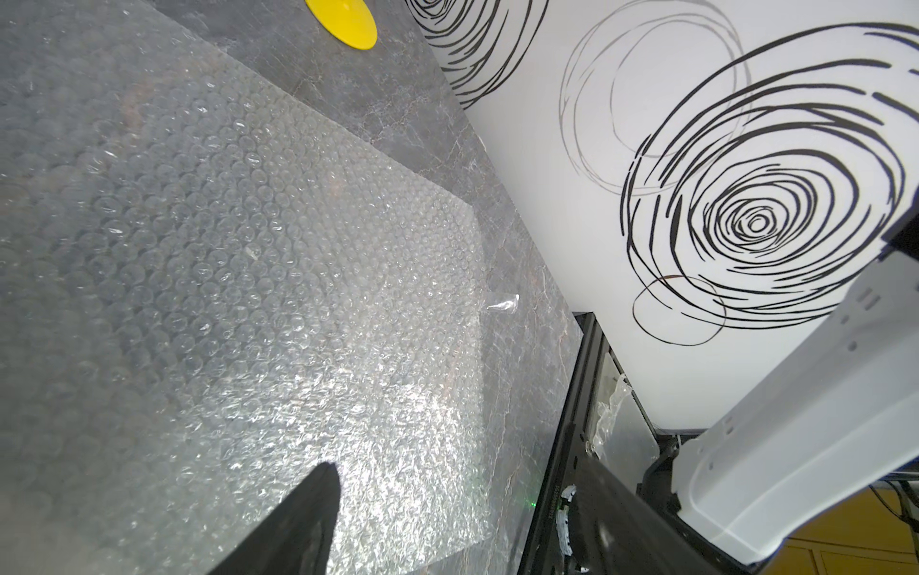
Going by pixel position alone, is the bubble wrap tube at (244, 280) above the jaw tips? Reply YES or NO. YES
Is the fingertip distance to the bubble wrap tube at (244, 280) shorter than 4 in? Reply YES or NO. NO
